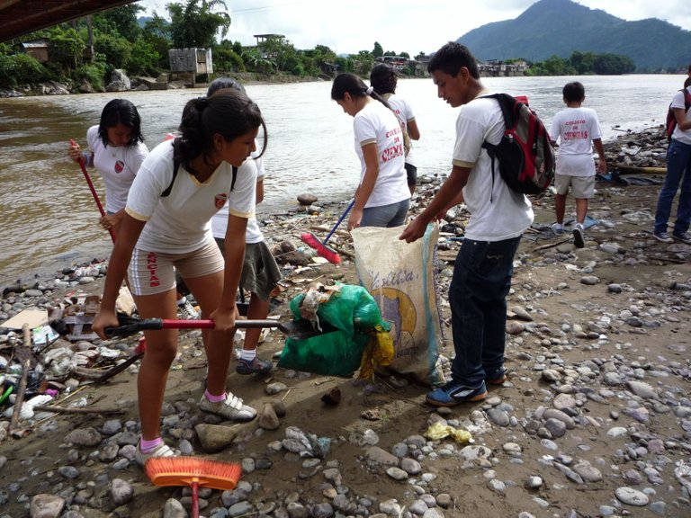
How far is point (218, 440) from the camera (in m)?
2.719
